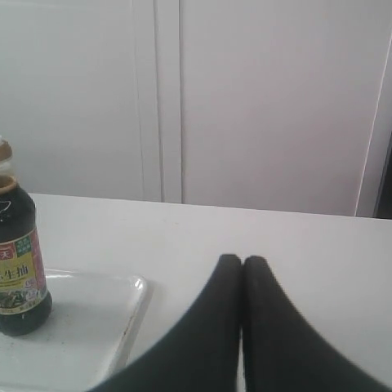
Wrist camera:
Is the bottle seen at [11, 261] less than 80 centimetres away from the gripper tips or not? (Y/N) Y
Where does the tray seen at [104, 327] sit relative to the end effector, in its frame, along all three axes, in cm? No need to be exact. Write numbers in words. left sixteen centimetres, down twenty-seven centimetres and forward thirty centimetres
